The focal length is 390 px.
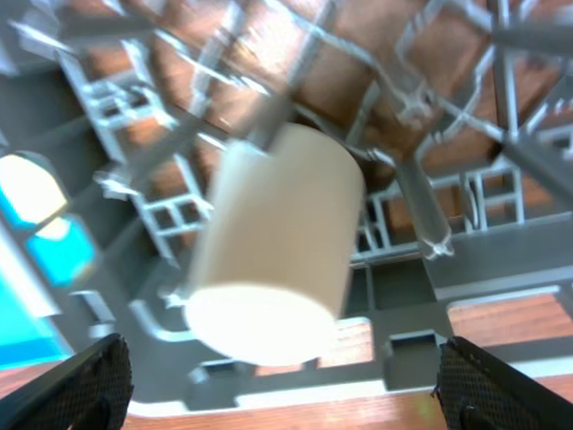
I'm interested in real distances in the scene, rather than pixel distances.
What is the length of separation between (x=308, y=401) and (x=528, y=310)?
17.2 cm

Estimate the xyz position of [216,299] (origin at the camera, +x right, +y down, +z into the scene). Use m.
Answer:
(-0.025, 0.030, 0.140)

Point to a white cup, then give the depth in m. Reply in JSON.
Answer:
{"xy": [278, 239], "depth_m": 0.143}

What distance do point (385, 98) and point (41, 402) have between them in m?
0.189

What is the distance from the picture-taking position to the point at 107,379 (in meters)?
0.083

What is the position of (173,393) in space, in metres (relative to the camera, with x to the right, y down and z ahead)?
(-0.055, 0.086, 0.190)

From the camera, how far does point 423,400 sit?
0.308 m

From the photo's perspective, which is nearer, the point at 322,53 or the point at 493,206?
the point at 322,53

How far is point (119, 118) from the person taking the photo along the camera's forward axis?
8.38 inches

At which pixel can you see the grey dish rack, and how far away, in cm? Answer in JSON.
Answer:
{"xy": [481, 258], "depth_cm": 20.4}

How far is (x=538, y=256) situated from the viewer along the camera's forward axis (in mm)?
193

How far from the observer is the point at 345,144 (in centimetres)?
20.6

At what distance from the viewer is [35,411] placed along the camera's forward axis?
61 mm

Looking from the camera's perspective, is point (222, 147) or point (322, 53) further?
point (222, 147)

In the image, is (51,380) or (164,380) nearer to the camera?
(51,380)

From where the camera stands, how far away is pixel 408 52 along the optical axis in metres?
0.191

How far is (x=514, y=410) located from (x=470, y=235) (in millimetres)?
170

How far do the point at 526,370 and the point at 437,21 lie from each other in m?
0.155

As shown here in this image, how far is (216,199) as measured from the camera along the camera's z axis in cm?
16.5
